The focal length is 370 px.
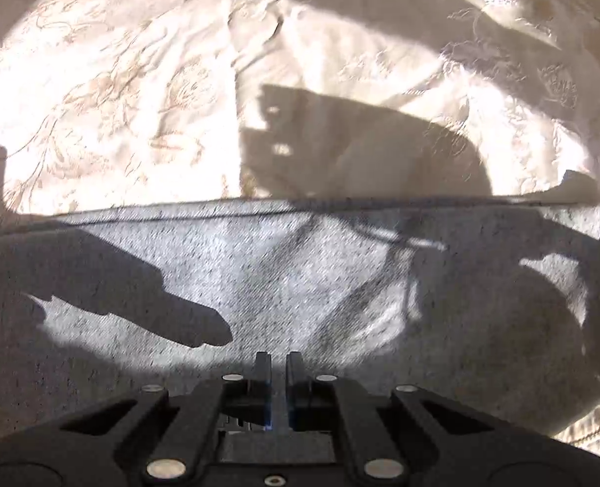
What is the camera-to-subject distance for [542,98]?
321mm

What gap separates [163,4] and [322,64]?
22.0cm

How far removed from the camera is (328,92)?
0.295 meters

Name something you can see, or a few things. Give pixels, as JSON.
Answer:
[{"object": "pants", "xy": [263, 268]}]

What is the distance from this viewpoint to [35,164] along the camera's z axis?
0.252m

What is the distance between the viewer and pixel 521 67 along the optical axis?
13.26 inches

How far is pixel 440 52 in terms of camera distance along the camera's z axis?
33.2cm

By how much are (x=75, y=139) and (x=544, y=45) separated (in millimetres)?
547

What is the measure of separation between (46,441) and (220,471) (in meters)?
0.038

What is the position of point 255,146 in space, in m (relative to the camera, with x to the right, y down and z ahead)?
(-0.032, -0.072, 0.266)

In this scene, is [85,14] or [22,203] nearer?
[22,203]

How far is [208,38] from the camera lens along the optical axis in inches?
12.51

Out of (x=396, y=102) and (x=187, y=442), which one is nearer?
(x=187, y=442)

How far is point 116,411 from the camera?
0.254 feet

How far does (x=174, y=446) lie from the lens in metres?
0.062

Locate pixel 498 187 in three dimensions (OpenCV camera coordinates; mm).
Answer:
(165, -49, 273)

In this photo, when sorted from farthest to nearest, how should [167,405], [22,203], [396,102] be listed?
1. [396,102]
2. [22,203]
3. [167,405]

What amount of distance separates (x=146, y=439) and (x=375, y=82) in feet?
1.042
